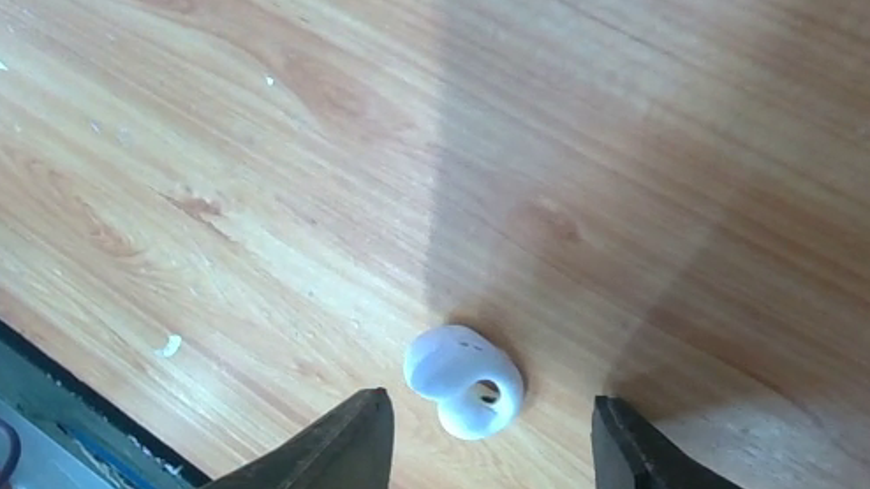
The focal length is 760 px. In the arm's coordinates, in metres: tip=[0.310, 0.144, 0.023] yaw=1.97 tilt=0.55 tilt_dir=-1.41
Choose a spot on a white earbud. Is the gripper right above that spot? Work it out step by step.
White earbud: pixel (464, 375)
Spot straight below the gripper: (521, 378)
Offset right in the image ≈ -0.010 m
Offset up in the image ≈ 0.001 m
Image right, in the arm's axes = (cos(yaw), sin(yaw)) = (cos(1.97), sin(1.97)) = (-0.389, 0.921)
Image up, in the arm's axes = (-sin(yaw), cos(yaw)) = (-0.921, -0.389)
Move = offset right · image right + offset up · image up = -0.010 · (-0.389, 0.921) + 0.001 · (-0.921, -0.389) = (0.003, -0.010) m
New position = tip + move = (0.310, 0.144) + (0.003, -0.010) = (0.313, 0.134) m
Distance to move = √(0.003² + (-0.010)²) = 0.010 m
Lined up (within 0.02 m)? 0.010 < 0.02, so yes
